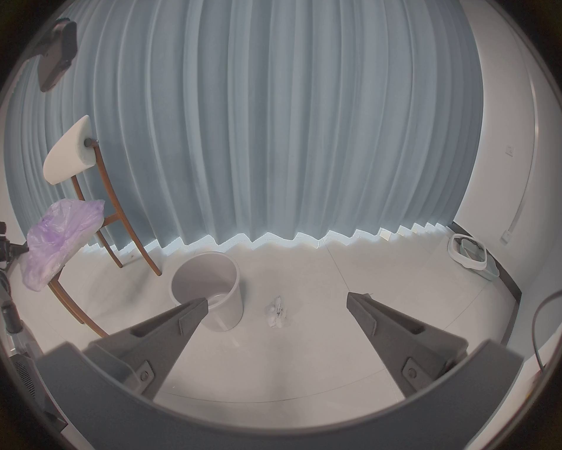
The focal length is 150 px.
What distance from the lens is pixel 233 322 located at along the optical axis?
1.573ft

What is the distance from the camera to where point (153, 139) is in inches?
19.00

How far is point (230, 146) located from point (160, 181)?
1.427 ft

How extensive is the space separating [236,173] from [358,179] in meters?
0.642

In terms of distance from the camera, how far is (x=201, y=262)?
1.660ft

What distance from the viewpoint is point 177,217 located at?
71.1 cm

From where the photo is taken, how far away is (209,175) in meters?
0.635

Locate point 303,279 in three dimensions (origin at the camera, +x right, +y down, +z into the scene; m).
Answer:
(0.107, 0.262, 0.702)

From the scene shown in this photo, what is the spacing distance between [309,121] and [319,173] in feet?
0.833

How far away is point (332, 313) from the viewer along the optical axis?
55.5 cm

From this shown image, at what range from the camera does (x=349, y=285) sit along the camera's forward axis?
664 millimetres

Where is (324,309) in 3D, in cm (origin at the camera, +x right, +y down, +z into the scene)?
(18.2, 34.9, 56.9)

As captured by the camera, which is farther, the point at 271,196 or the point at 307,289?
the point at 271,196

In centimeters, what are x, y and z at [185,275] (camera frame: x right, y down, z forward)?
(-33.2, 17.5, 46.1)

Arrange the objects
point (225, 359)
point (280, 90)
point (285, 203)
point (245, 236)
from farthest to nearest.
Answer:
point (245, 236) > point (285, 203) > point (280, 90) > point (225, 359)

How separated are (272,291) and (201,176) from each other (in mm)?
605

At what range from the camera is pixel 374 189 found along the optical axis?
79.5 cm

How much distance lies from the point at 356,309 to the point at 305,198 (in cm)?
75.8

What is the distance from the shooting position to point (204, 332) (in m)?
0.468

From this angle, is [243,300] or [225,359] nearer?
[225,359]

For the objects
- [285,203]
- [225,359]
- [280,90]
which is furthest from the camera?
[285,203]

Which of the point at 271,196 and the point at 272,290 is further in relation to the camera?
the point at 271,196

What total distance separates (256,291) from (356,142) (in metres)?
0.855
